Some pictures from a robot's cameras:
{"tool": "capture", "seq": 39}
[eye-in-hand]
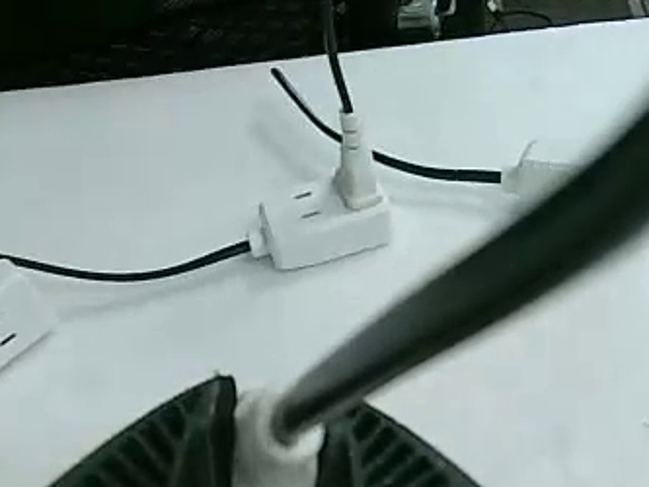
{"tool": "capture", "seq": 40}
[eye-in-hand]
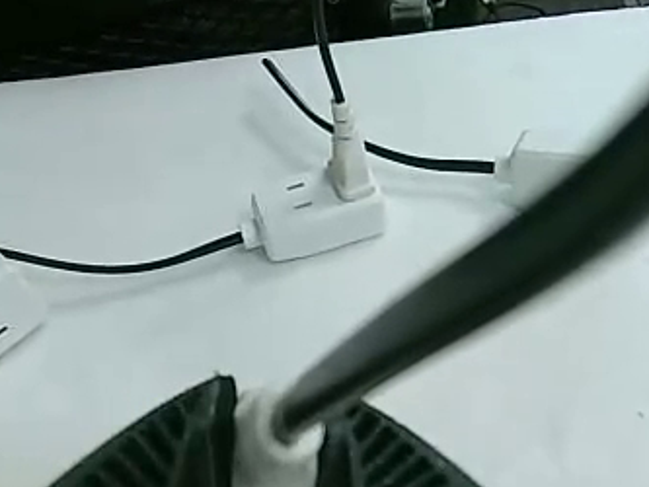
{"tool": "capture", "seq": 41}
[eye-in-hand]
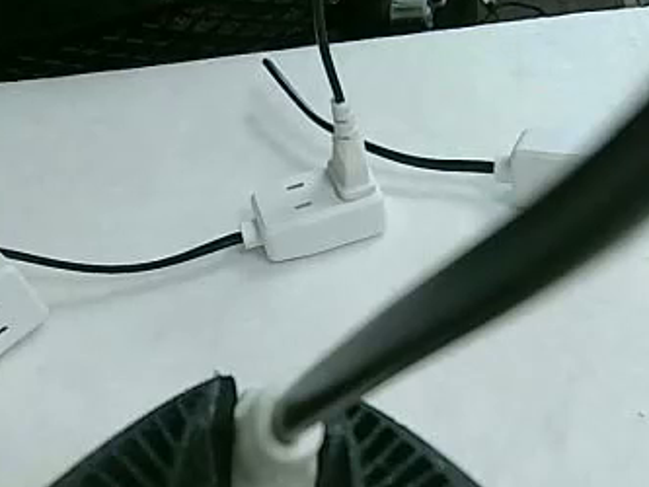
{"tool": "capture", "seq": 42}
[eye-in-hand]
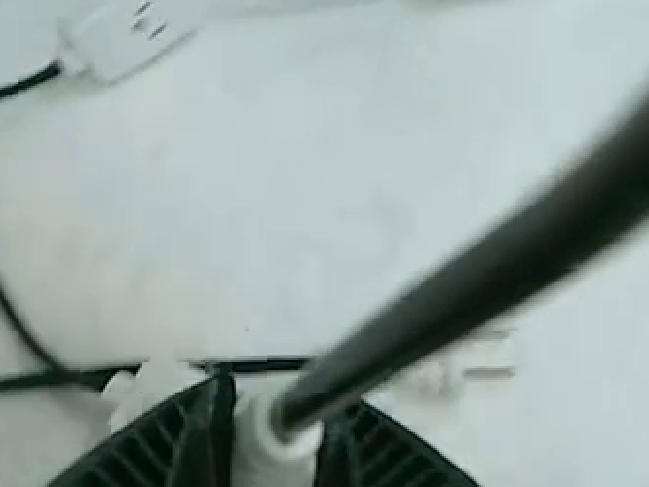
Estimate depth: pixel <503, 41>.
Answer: 29.7 centimeters
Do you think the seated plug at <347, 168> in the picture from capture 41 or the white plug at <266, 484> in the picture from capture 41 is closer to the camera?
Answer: The white plug
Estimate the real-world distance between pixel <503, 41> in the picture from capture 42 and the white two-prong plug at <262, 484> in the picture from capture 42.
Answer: 21.2 centimeters
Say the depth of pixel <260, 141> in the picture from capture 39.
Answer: 38.2 centimeters
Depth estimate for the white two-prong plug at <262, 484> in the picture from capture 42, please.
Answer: 12.2 centimeters
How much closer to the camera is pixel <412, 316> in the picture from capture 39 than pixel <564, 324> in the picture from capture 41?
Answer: 21.5 centimeters
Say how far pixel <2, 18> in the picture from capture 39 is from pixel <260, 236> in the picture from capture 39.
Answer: 41.6 centimeters
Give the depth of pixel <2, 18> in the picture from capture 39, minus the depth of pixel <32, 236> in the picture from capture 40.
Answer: 28.0 centimeters
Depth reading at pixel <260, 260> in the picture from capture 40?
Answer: 33.3 centimeters
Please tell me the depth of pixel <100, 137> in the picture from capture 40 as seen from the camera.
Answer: 39.6 centimeters
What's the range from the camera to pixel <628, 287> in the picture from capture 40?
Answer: 29.8 centimeters
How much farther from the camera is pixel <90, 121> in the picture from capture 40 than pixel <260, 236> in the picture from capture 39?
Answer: 7.9 centimeters
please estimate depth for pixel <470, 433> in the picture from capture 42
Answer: 24.2 centimeters
